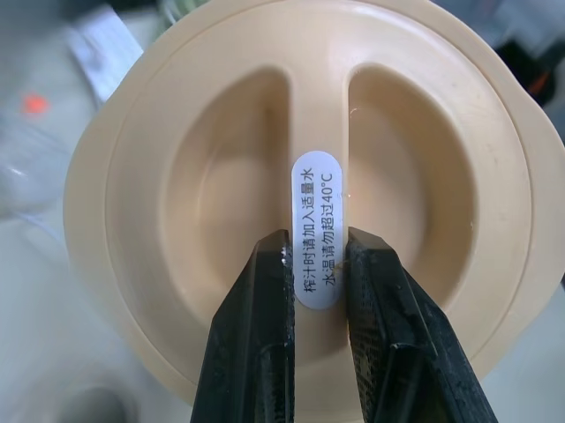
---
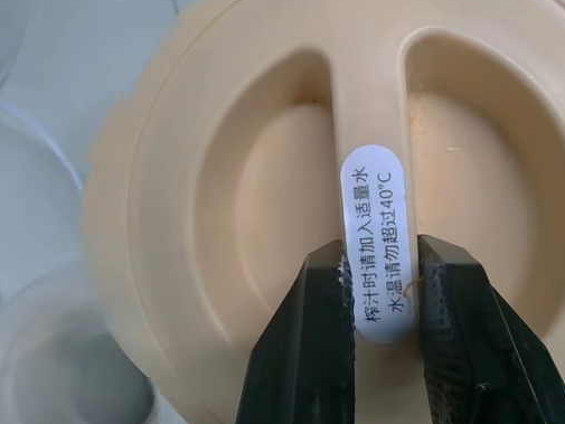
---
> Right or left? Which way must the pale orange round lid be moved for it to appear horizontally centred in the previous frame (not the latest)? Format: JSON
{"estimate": "left"}
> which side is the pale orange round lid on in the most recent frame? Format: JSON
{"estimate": "right"}
